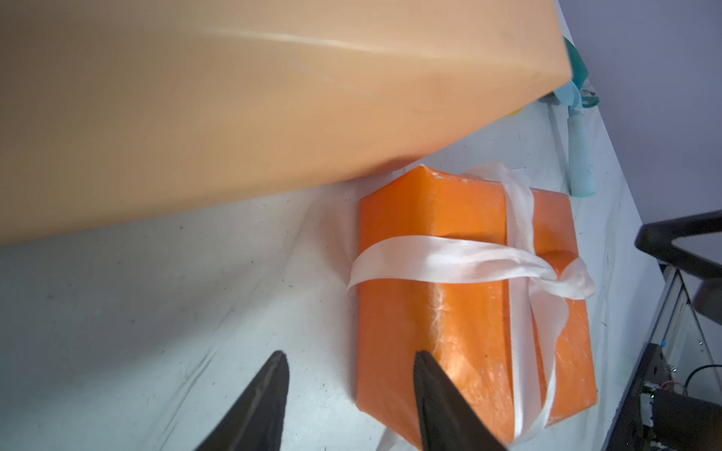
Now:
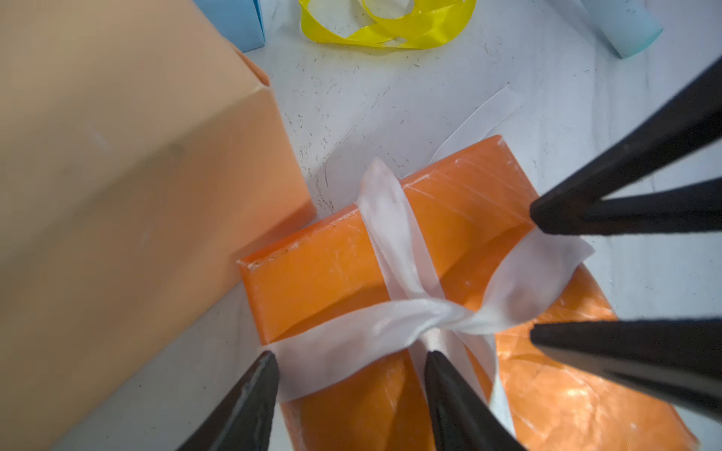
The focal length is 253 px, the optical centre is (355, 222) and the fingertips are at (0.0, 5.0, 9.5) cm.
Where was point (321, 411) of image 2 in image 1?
[457, 298]
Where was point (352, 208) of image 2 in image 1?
[495, 181]
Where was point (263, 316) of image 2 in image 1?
[435, 214]
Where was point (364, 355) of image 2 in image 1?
[508, 273]
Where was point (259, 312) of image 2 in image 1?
[432, 210]
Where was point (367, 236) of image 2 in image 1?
[506, 204]
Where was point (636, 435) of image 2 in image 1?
[582, 385]
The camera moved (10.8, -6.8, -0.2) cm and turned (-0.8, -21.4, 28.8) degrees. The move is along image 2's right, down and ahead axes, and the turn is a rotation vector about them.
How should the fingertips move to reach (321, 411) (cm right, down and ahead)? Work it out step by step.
In image 1: (457, 298)
Lens distortion: small
With the camera's turn undone = (457, 298) rotated by (0.8, 21.4, -28.8) degrees = (624, 212)
Disparity in x = 624 - 321 = 303 px
Pixels from centre = 624 - 355 = 269 px
Depth = (focal length * move right - pixels from centre * move ahead) / disparity = (253 * 10.8 - 269 * (-0.2)) / 303 = (2732.4 - (-53.8)) / 303 = 2786.2 / 303 = 9.2 cm
Right of the camera ≈ -1.2 cm
Down from the camera ≈ 6.4 cm
From the fingertips = (right, down, depth) - fingertips = (-1.2, 6.4, 9.2) - (0.0, 5.0, 9.5) = (-1.2, 1.4, -0.3) cm
Between the fingers? maybe
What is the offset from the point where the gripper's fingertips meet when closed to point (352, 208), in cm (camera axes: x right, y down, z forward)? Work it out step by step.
In image 1: (495, 181)
Lens distortion: small
With the camera's turn undone = (495, 181) rotated by (0.8, 21.4, -28.8) degrees = (597, 52)
Disparity in x = 597 - 352 = 245 px
Pixels from centre = 597 - 355 = 242 px
Depth = (focal length * move right - pixels from centre * move ahead) / disparity = (253 * 10.8 - 242 * (-0.2)) / 245 = (2732.4 - (-48.4)) / 245 = 2780.8 / 245 = 11.4 cm
Right of the camera = (x - centre x) * depth / focal length = (352 - 355) * 11.4 / 253 = -0.1 cm
Down from the camera = (y - centre y) * depth / focal length = (208 - 222) * 11.4 / 253 = -0.6 cm
From the fingertips = (right, down, depth) - fingertips = (-0.1, -0.6, 11.4) - (0.0, 5.0, 9.5) = (-0.1, -5.6, 1.9) cm
Between the fingers? no
